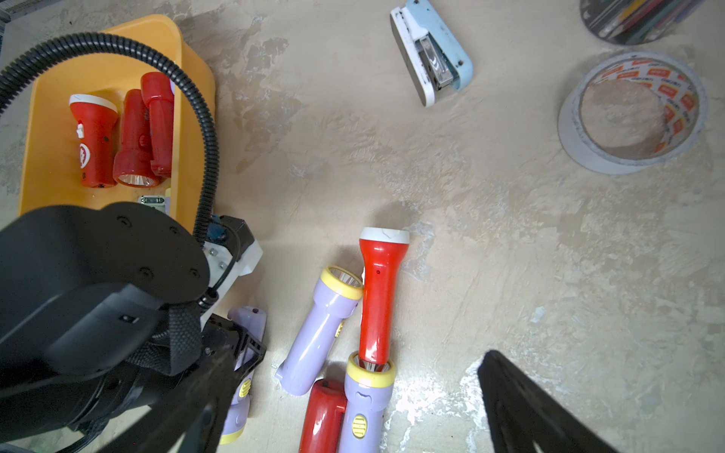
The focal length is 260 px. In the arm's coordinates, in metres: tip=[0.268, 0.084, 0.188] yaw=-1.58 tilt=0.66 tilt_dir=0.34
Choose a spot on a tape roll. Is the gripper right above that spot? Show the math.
Tape roll: at (632, 113)
Spot straight below the gripper: (403, 304)
Offset right in the image ≈ 0.208 m
Offset up in the image ≈ 0.166 m
Image right, in the arm's axes = (cos(yaw), sin(yaw)) = (cos(-1.58), sin(-1.58)) = (-0.009, -1.000)
Image up, in the arm's axes = (-sin(yaw), cos(yaw)) = (1.000, -0.009)
Move = offset right × image right + offset up × image up = 0.208 × (-0.009, -1.000) + 0.166 × (1.000, -0.009) = (0.164, -0.209) m
Goal = tip + move = (0.268, 0.084) + (0.164, -0.209) = (0.432, -0.125) m
Distance to move = √(0.164² + (-0.209)²) = 0.266 m
Lined up (within 0.02 m)? 0.266 ≥ 0.02, so no
